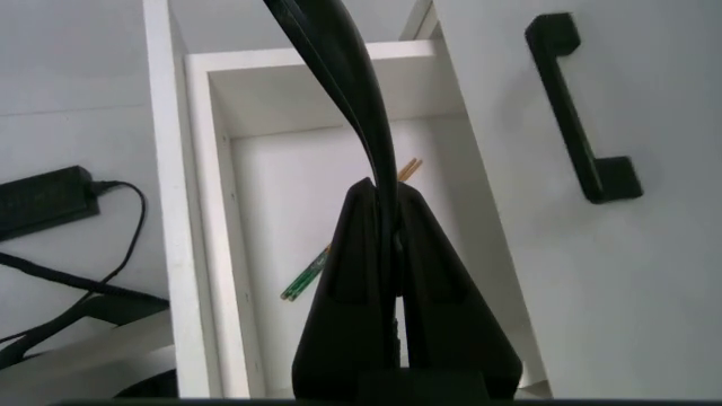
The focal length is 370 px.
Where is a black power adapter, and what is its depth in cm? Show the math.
Location: (49, 199)
Edge pixels: (37, 175), (50, 227)
Size in pixels = sqrt((50 - 37)^2 + (227 - 175)^2) = 54 px
Actual size ≈ 10.5 cm
Depth = focal length * actual size / size in pixels = 370 * 10.5 / 54 = 71.9 cm
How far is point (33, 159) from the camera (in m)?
0.751
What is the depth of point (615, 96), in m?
0.177
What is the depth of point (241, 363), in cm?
26.2
